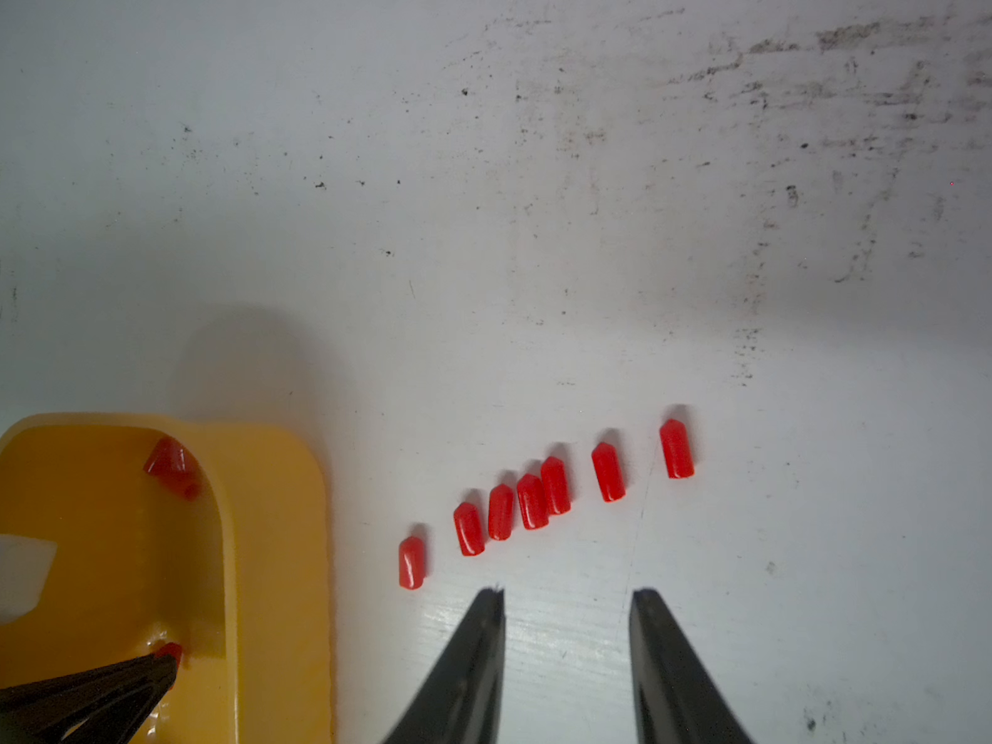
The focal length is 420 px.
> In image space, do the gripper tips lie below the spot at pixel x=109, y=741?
No
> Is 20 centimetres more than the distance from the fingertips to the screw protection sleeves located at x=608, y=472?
Yes
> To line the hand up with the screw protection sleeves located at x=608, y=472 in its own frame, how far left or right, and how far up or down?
2.2 centimetres right / 3.7 centimetres down
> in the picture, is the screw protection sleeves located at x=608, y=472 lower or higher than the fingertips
Higher
